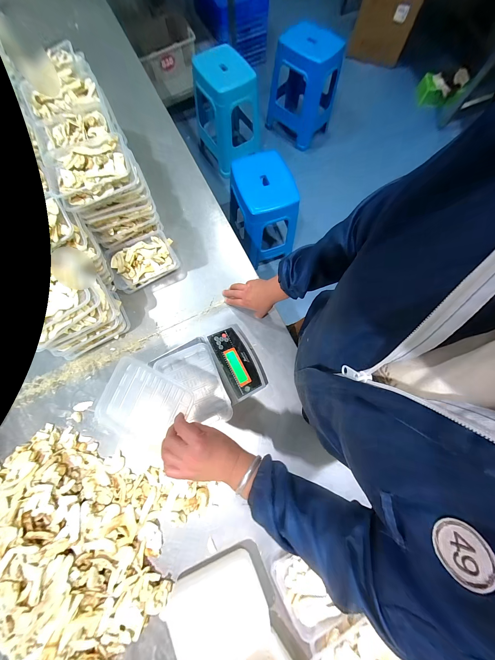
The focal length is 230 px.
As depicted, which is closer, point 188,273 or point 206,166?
point 188,273

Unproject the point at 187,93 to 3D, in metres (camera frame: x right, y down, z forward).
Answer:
(-0.451, -1.783, 1.706)

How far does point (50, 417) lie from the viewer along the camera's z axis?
1.979 feet

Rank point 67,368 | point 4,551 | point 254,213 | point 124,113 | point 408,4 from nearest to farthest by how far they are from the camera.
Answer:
point 4,551
point 67,368
point 124,113
point 254,213
point 408,4

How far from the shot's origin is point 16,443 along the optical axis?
0.590 m

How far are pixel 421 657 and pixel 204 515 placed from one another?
0.458 meters

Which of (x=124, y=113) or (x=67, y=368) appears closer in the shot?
(x=67, y=368)

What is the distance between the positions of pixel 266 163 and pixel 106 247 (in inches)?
35.96

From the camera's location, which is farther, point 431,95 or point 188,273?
point 431,95

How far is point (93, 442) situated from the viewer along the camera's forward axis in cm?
58.7

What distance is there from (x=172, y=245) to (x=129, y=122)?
0.507 m

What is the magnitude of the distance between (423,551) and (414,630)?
0.420ft

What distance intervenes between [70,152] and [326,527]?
877mm

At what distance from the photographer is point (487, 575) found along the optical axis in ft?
0.404

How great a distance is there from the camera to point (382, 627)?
21.9 cm

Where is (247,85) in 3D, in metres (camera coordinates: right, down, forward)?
(-0.001, -1.417, 1.312)

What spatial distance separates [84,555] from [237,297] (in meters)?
0.657

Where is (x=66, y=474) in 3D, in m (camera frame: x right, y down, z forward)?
(-0.430, 0.343, 0.540)

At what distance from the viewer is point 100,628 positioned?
18.46 inches

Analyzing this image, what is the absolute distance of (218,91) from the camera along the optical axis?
1.299 metres

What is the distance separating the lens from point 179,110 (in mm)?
1796

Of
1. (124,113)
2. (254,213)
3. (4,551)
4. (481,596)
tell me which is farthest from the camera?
(254,213)

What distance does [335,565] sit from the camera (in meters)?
0.260
